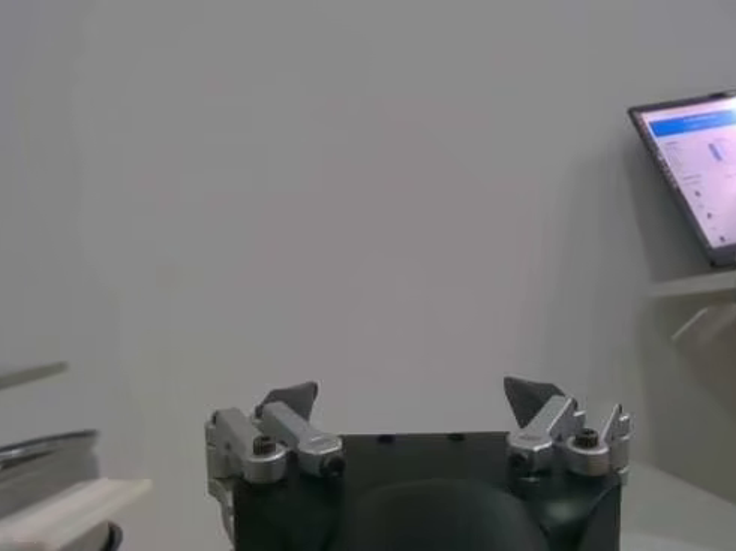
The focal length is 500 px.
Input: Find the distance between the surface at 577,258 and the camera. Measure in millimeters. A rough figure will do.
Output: 635 millimeters.
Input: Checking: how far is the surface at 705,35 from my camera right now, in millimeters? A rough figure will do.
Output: 679 millimeters.
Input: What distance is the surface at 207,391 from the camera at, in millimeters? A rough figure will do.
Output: 614 millimeters.
